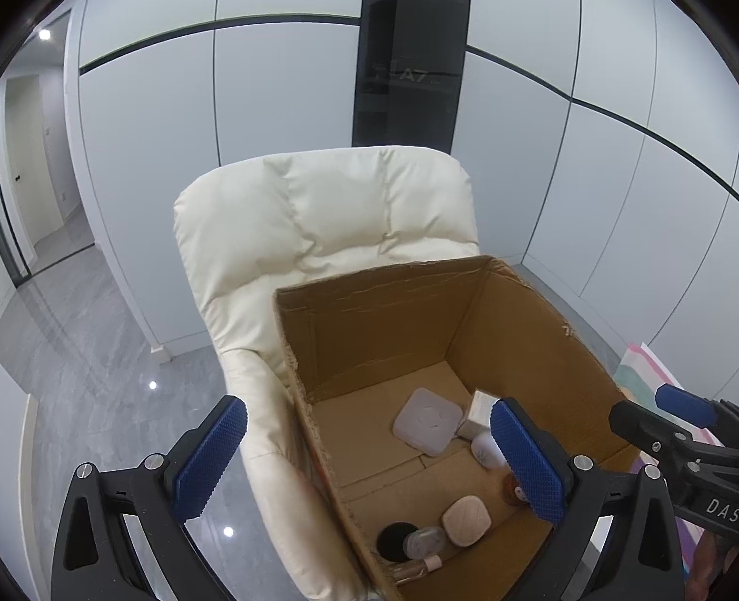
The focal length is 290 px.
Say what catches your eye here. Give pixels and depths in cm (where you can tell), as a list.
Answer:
- cream padded armchair (323, 221): 43.5 cm
- black disc (392, 542): 25.3 cm
- small white carton (479, 413): 35.6 cm
- pink rounded case (466, 521): 27.1 cm
- open cardboard box (464, 356): 44.4 cm
- small clear bottle (415, 567)

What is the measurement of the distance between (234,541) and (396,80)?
1334 mm

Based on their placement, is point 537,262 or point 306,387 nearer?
point 306,387

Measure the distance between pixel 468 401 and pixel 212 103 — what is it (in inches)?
33.46

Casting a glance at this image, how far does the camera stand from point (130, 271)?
26.16 inches

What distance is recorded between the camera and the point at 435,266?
328mm

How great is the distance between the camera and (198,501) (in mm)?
59

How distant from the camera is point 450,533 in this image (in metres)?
0.261

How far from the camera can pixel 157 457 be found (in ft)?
0.192

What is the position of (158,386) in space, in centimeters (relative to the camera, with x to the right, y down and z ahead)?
(-75.1, 29.4, 81.0)

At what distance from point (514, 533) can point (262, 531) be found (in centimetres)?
62.6

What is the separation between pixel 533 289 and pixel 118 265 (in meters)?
0.998

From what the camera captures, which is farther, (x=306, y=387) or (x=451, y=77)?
(x=451, y=77)

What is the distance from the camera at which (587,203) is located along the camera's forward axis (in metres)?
1.087

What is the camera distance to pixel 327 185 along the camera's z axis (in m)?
0.423

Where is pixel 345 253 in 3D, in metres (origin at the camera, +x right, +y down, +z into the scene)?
(-0.039, -0.078, 0.483)

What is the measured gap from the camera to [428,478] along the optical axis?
13.02 inches

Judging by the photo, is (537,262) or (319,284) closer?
(319,284)
